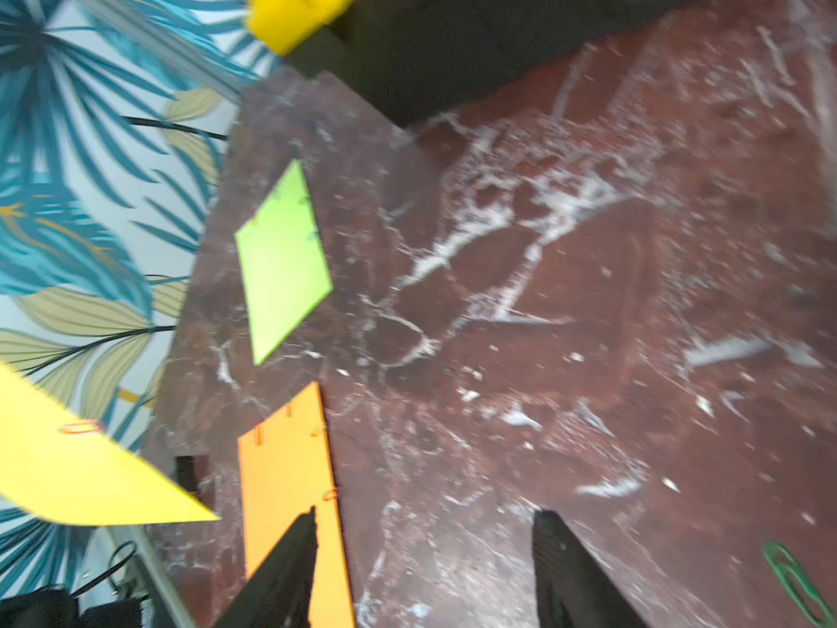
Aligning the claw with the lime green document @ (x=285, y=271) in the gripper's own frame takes 17 cm to the left and 8 cm down.
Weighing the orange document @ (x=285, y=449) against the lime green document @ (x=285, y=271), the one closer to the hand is the orange document.
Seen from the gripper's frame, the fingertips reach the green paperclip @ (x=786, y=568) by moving 15 cm to the right, 8 cm down and 4 cm forward.
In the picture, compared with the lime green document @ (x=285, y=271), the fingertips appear lower.
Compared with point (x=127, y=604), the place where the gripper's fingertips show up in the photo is higher.
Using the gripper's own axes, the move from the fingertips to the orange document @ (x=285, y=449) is 14 cm to the left, 21 cm down and 23 cm forward.
